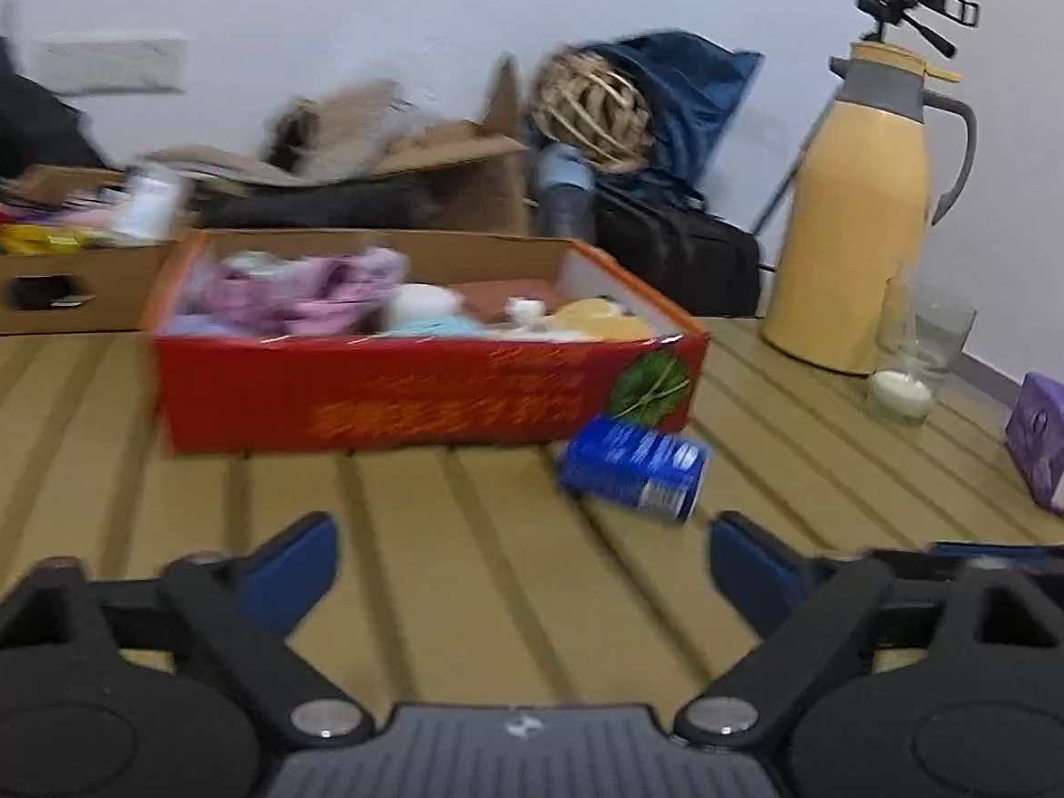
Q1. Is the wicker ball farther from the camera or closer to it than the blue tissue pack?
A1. Farther

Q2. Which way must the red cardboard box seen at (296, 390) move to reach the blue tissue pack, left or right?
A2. Right

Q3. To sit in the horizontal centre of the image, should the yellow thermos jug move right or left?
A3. Left

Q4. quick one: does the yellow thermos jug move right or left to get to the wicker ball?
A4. Left

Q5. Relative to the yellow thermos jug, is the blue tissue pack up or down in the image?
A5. Down

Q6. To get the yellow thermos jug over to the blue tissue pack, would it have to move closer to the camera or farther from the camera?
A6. Closer

